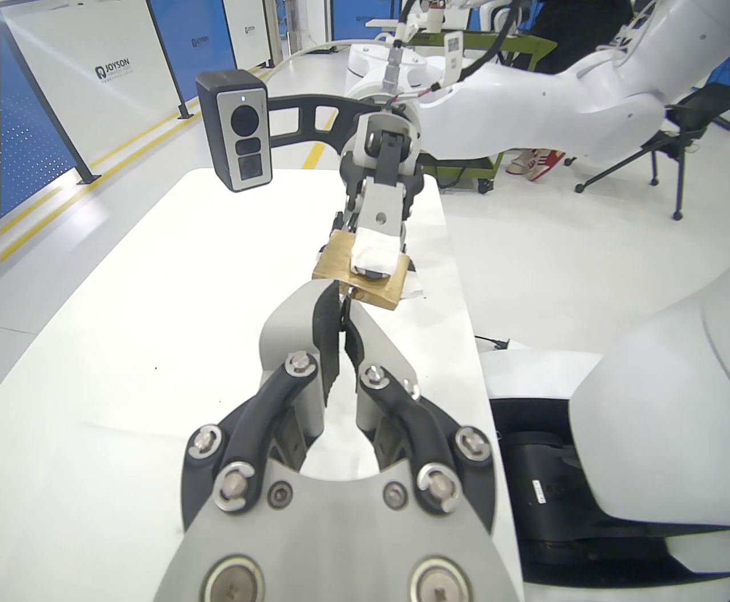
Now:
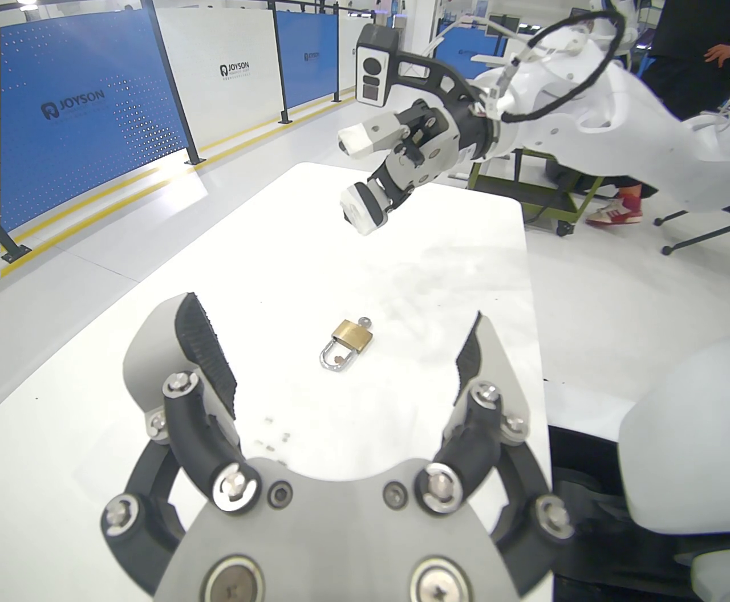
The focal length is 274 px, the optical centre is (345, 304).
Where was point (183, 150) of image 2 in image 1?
[72, 170]
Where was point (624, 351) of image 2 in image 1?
[557, 293]
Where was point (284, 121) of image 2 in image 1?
[184, 116]
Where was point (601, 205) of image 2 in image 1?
[514, 156]
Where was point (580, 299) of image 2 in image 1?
[510, 252]
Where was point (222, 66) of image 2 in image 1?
[98, 68]
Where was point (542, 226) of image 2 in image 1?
[464, 187]
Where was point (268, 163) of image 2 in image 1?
[174, 167]
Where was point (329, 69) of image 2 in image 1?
[223, 52]
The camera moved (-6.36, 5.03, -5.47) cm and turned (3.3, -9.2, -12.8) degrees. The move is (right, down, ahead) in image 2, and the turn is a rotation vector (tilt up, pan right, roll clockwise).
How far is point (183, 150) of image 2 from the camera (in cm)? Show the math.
Same point in image 1: (72, 170)
Lens distortion: too large to triangulate
Estimated depth ~ 221.9 cm
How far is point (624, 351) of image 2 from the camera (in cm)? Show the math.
Same point in image 1: (557, 293)
Lens distortion: too large to triangulate
Estimated depth ~ 111.3 cm
